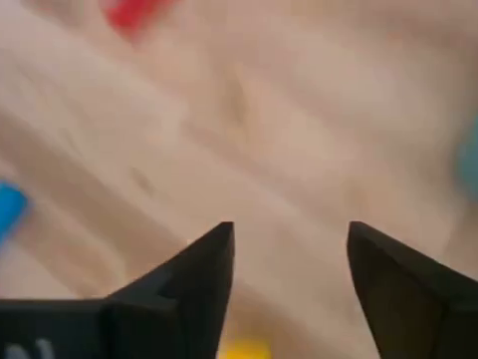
Where along the depth axis is the small solid blue block at column 3, row 203, counting from the camera, in cm? Digits only.
25.7

is the small solid blue block at column 3, row 203 left of the jaws
Reply YES or NO.
YES

